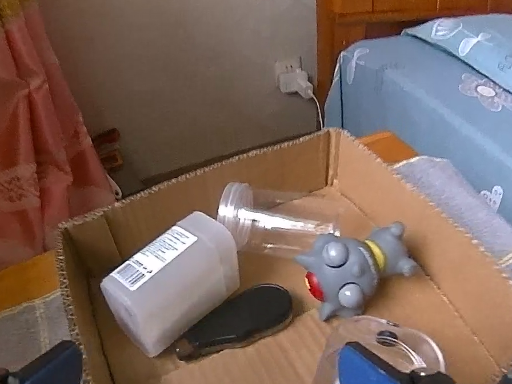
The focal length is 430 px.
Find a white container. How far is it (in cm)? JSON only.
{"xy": [185, 272], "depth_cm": 26.6}
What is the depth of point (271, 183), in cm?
36.3
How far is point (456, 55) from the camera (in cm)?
83.6
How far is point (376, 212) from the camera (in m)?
0.341
